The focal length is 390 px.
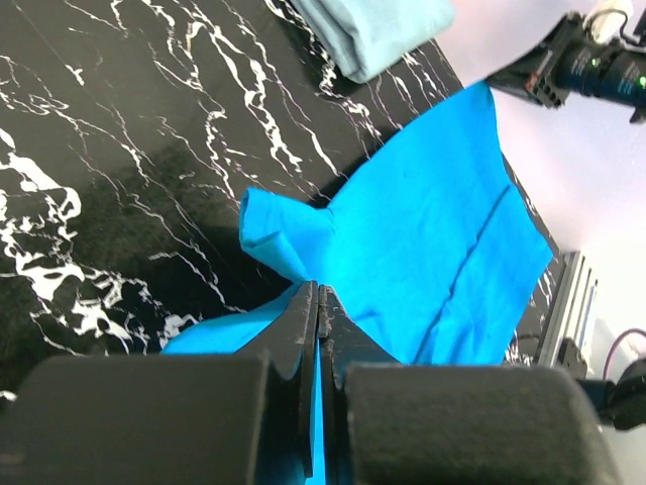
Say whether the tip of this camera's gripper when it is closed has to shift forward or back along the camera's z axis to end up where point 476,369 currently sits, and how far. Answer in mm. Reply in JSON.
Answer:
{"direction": "back", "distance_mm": 116}

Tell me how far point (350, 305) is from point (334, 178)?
133 millimetres

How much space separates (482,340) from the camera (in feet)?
1.605

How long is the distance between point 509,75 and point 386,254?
32.0 centimetres

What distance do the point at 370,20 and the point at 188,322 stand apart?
36.9 centimetres

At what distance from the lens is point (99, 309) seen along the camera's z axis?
25.5cm

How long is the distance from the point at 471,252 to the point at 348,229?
213 mm

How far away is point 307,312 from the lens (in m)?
0.113

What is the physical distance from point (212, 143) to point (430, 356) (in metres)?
0.302

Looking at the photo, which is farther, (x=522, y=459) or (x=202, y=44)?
(x=202, y=44)

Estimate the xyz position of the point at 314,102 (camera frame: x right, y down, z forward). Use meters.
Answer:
(-0.011, -0.153, 0.418)

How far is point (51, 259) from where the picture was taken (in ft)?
0.806

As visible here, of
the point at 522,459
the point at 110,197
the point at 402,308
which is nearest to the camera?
the point at 522,459

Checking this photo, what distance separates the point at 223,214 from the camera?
32.4 centimetres

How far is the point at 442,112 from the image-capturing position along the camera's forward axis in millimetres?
559

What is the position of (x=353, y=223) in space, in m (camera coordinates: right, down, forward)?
(0.030, -0.023, 0.402)

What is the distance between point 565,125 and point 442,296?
392 mm

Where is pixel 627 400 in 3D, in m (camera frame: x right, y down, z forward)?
(0.378, 0.193, 0.486)

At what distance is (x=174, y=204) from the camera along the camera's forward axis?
0.989 feet

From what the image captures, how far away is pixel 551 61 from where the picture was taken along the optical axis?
478mm

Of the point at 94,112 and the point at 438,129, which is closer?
the point at 94,112

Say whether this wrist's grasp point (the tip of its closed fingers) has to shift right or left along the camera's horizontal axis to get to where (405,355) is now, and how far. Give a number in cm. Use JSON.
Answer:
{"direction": "right", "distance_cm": 8.5}

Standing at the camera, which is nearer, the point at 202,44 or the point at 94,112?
the point at 94,112

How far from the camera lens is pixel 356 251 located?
0.396 meters

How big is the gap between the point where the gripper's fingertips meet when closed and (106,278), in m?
0.183

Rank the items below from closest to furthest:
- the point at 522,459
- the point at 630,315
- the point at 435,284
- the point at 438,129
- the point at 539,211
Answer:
the point at 522,459 → the point at 435,284 → the point at 438,129 → the point at 539,211 → the point at 630,315

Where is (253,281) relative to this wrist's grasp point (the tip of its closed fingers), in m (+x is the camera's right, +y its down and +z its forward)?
(-0.057, 0.010, 0.178)
